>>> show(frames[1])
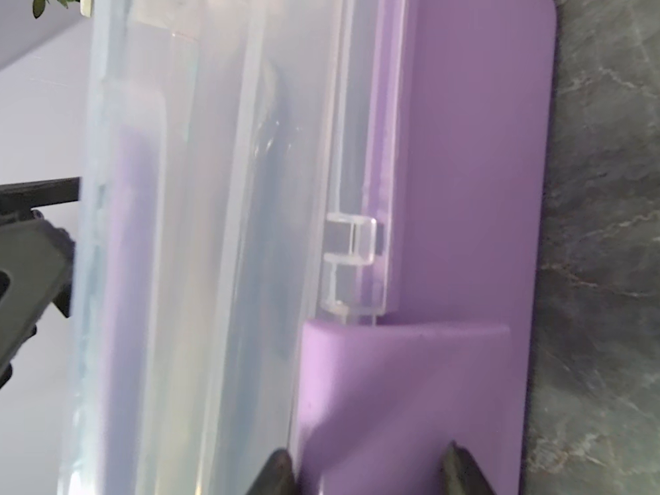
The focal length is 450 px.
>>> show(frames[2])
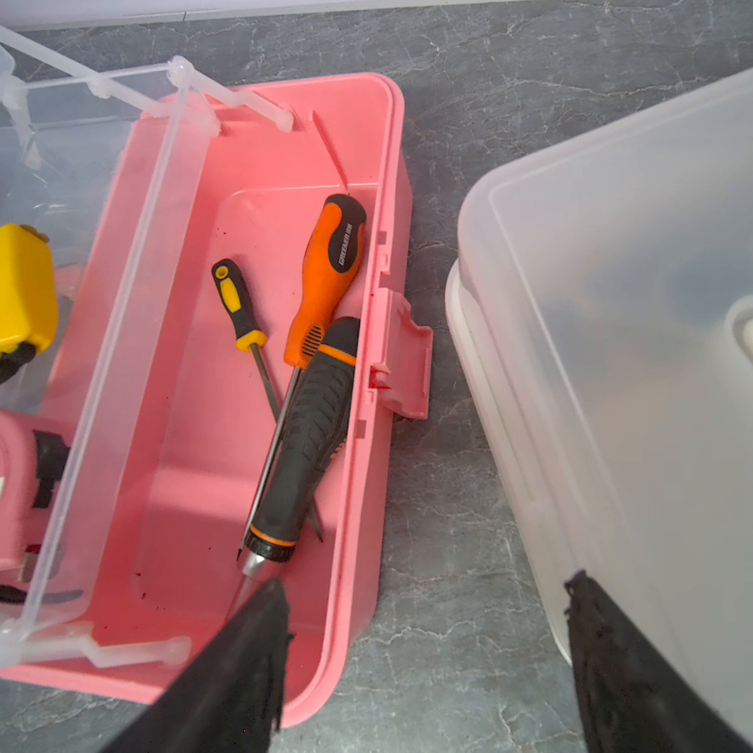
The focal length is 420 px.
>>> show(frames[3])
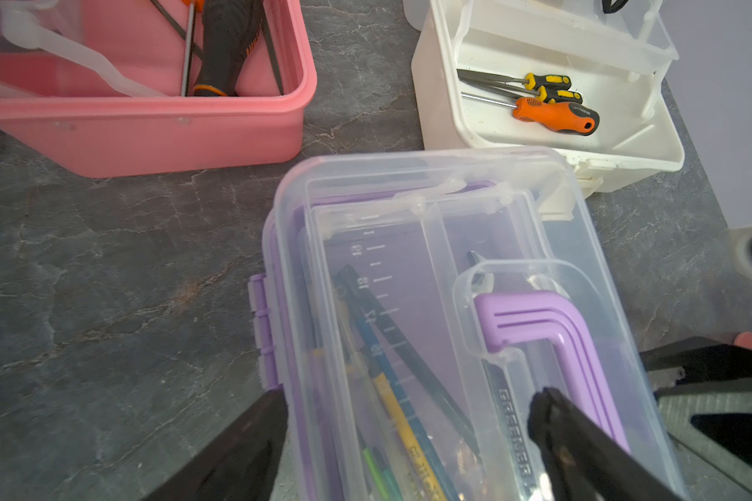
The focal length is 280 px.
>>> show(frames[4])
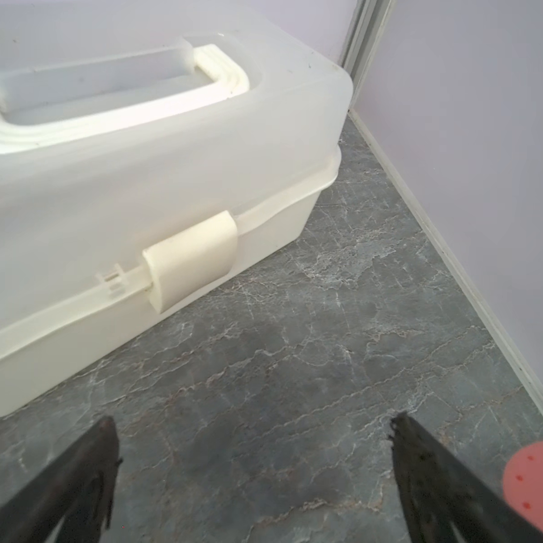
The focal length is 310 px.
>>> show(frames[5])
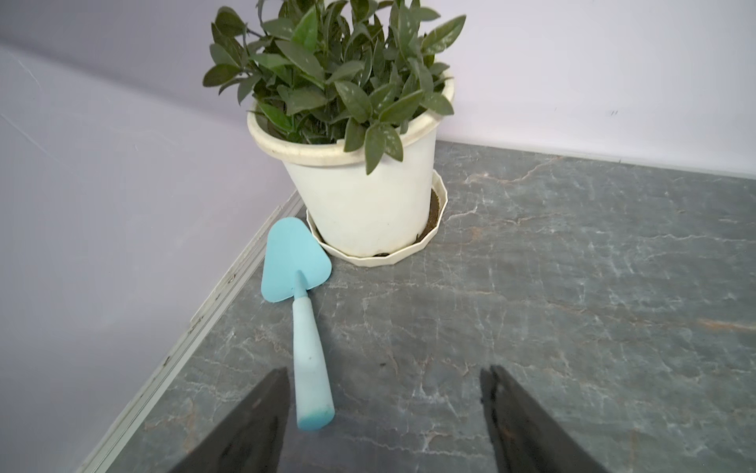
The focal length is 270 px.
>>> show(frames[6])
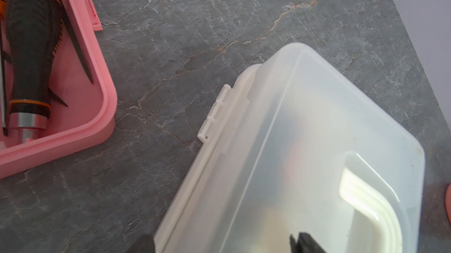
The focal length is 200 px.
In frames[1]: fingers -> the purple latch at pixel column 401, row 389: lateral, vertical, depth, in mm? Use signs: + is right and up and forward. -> (7, 22, 3)
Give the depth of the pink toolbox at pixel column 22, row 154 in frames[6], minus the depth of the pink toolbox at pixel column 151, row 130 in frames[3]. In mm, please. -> -32
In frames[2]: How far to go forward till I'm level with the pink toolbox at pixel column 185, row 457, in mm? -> 138
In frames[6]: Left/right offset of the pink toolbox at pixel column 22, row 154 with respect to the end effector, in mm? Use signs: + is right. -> -112
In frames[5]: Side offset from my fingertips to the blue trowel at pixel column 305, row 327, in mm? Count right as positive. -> -66
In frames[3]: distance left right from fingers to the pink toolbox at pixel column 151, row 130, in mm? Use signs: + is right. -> -133
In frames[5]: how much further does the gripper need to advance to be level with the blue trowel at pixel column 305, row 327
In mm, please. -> 109
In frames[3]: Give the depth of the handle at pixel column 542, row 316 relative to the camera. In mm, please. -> 115
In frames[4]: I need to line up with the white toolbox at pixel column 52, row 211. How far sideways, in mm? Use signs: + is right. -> -70
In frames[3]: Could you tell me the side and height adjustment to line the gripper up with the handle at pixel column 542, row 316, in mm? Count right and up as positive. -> (56, 12)
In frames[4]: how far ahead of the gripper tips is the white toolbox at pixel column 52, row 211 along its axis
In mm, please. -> 39
